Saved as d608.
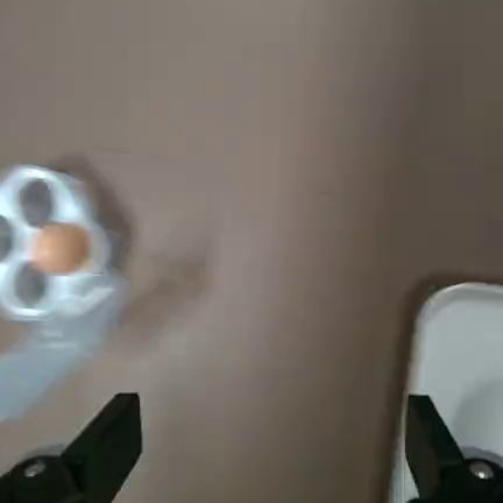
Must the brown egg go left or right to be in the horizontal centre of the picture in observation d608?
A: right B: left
A

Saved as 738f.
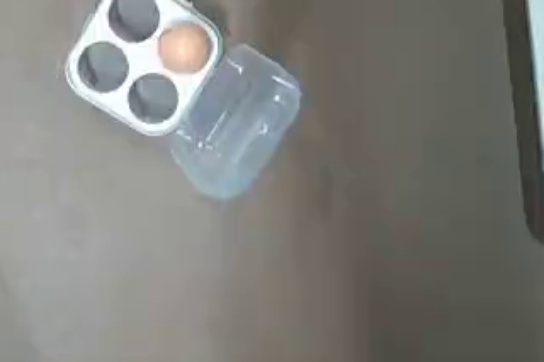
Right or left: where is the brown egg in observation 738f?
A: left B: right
A

